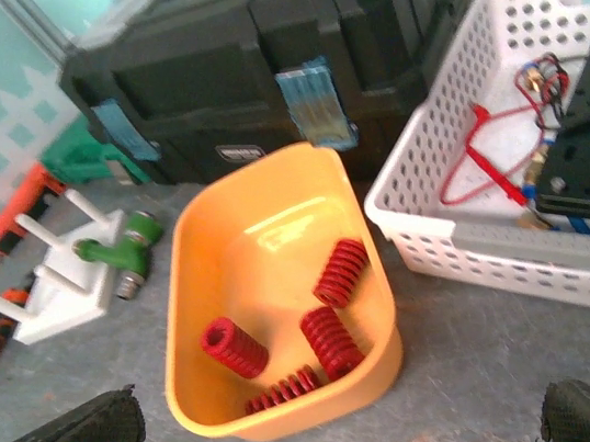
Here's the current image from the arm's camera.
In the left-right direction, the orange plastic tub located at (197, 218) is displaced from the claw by 5.1 inches left.
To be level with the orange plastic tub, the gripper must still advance 12.1 inches.
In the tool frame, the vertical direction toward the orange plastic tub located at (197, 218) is down.
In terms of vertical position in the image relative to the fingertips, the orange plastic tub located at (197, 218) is further up.
